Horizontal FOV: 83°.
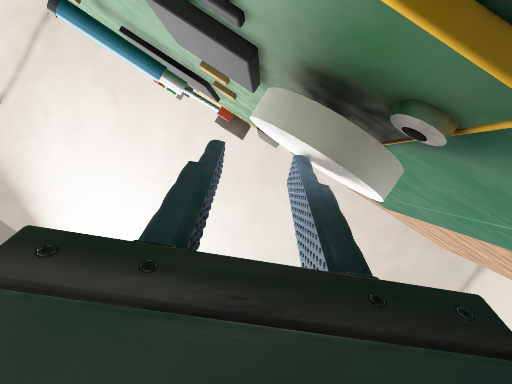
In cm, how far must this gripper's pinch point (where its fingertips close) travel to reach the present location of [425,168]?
14.3

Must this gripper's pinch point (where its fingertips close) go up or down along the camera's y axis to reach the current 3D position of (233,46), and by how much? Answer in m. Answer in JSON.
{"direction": "up", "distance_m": 0.068}

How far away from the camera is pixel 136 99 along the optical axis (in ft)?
8.58

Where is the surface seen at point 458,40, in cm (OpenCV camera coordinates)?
(5.5, -4.1, 7.8)

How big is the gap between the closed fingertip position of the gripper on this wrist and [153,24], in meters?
0.21

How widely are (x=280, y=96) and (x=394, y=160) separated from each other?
69 mm

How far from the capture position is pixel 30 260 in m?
0.07

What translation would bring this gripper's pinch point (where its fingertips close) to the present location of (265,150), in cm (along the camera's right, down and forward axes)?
(8.2, -34.0, 230.8)

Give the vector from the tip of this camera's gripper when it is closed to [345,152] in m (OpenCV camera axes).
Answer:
(0.043, 0.001, -0.066)

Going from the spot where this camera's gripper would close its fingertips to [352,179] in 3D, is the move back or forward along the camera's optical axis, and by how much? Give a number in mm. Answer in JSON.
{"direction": "back", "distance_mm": 43}

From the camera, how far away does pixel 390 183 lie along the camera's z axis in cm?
16.0

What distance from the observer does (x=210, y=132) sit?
8.397 ft

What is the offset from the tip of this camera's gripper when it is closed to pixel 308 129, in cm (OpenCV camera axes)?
(2.5, -1.0, -6.4)

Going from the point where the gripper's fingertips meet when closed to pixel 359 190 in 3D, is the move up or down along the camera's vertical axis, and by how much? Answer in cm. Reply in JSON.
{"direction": "down", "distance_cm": 1.9}

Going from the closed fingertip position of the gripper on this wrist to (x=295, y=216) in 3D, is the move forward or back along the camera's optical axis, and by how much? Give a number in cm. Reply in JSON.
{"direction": "back", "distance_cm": 4.4}

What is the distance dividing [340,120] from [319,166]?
72 mm

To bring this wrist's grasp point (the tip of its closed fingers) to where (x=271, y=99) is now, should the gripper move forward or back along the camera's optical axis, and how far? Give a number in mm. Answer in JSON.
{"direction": "back", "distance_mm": 46}

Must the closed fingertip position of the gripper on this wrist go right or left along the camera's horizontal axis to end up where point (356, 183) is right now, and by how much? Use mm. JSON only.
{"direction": "right", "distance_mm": 58}

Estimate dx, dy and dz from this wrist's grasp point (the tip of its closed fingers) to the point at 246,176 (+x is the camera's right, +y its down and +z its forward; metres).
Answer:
(-0.084, -0.116, 2.339)

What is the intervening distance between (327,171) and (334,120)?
7.3 cm
